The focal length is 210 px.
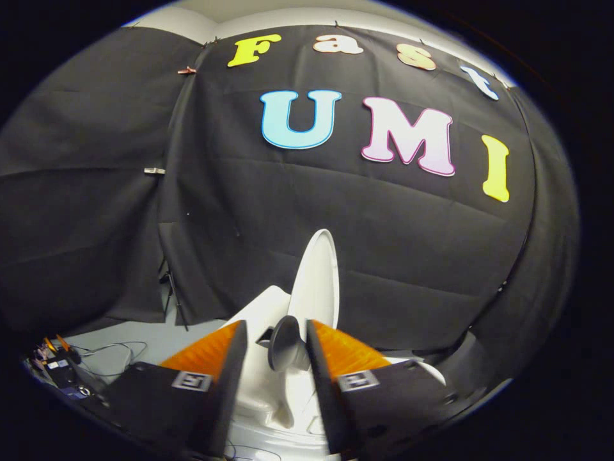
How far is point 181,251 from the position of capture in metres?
0.968

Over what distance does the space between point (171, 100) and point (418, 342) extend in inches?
75.96

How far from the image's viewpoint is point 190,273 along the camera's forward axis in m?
1.016

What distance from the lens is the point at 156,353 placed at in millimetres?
663

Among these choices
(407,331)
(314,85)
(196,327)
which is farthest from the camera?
(196,327)

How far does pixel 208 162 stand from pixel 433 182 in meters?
0.997

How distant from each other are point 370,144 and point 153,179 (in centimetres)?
97.1

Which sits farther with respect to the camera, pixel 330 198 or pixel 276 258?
pixel 276 258

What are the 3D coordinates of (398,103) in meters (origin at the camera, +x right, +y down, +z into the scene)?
(0.388, -0.575, 0.601)

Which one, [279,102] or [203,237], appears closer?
[279,102]

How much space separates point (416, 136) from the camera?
0.621 metres

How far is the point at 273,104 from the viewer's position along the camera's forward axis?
2.366ft

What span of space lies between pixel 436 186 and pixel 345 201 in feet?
1.242

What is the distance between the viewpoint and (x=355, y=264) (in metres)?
0.824

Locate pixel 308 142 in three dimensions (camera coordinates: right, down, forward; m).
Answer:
(0.016, -0.394, 0.739)

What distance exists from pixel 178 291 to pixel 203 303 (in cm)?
17.9

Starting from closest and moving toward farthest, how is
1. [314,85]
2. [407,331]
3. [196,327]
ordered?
1. [314,85]
2. [407,331]
3. [196,327]

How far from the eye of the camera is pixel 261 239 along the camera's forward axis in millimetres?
904

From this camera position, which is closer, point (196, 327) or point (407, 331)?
point (407, 331)

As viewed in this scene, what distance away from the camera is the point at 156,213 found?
831 mm

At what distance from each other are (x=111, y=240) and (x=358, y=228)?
3.680ft

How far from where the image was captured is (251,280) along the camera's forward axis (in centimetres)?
98.7

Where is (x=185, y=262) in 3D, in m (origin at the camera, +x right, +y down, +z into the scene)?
(-0.670, 0.203, 0.993)
